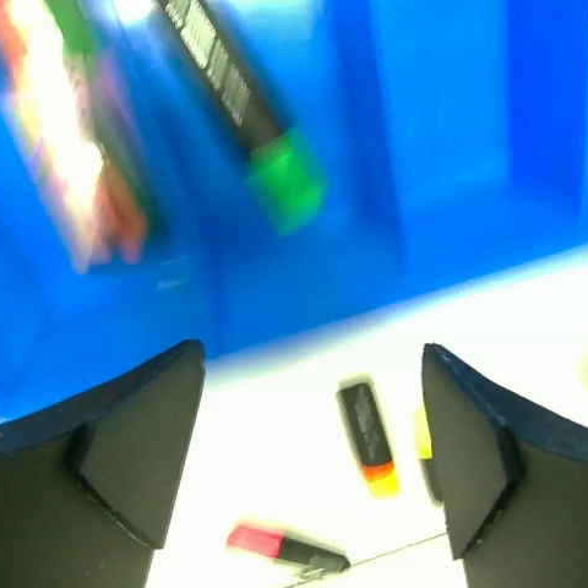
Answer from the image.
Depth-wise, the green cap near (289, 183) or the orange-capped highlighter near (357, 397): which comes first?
The green cap.
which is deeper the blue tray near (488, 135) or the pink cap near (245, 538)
The pink cap.
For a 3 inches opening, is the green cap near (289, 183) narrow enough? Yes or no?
Yes.
